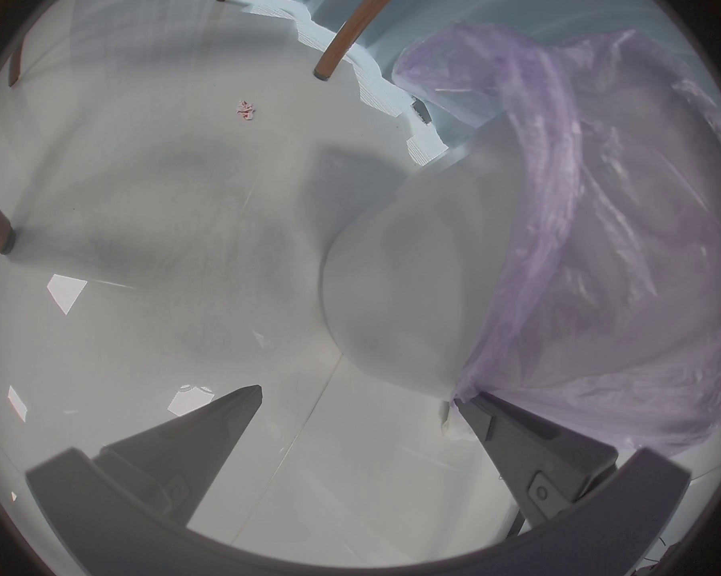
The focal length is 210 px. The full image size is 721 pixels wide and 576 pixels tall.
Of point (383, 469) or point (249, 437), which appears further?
point (383, 469)

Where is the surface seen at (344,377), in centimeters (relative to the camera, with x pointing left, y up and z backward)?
(1.6, -9.1, -19.9)

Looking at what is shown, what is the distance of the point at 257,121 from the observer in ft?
0.548

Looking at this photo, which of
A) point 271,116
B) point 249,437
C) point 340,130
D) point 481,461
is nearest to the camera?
point 249,437

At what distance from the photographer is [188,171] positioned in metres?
0.124

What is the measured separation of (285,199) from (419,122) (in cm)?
45.2

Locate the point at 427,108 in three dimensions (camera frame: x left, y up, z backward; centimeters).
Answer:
(-15.9, 41.6, -37.7)

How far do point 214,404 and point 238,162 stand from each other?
0.191 meters

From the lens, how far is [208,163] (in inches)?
5.34

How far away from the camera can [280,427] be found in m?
0.152

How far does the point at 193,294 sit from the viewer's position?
4.84 inches

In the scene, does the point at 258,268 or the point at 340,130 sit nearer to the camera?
the point at 258,268

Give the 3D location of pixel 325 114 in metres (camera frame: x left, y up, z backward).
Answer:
(0.046, 0.235, -0.227)

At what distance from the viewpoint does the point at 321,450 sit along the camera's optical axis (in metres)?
0.171

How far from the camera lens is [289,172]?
0.605ft

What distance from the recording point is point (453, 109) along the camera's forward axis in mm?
328

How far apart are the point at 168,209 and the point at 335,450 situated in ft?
0.872

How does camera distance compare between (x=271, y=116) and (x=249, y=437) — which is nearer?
(x=249, y=437)

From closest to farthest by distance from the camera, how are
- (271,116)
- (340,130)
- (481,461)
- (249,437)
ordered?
1. (249,437)
2. (271,116)
3. (340,130)
4. (481,461)

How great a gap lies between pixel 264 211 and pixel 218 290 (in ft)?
0.257

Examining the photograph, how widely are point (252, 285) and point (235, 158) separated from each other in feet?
0.393

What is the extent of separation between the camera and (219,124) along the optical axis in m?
0.141

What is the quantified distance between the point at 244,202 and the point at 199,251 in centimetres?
5.7
